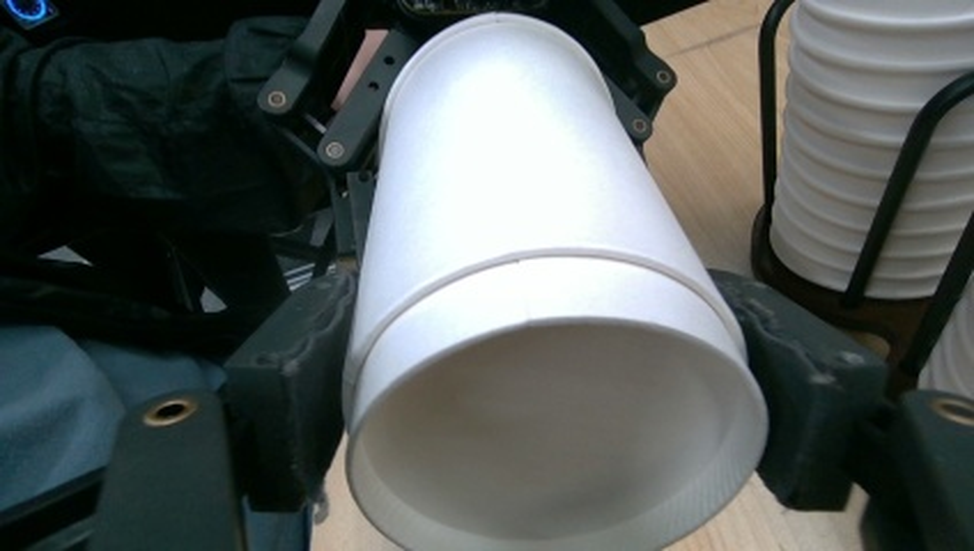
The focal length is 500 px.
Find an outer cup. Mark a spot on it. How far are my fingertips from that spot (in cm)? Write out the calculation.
Where the fingertips would meet: pixel (525, 304), depth ~ 11.2 cm
Outer cup: pixel (635, 453), depth ~ 8.1 cm
Ahead = object depth - fingertip depth = 8.1 - 11.2 = -3.1 cm
Right of the fingertips ~ 1.5 cm
Down from the fingertips ~ 2.2 cm
Straight-line distance = sqrt(ahead**2 + right**2 + down**2) = sqrt((-3.1)**2 + 1.5**2 + 2.2**2) = 4.1 cm
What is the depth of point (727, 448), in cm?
7.7
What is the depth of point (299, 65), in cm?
16.1
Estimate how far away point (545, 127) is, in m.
0.087
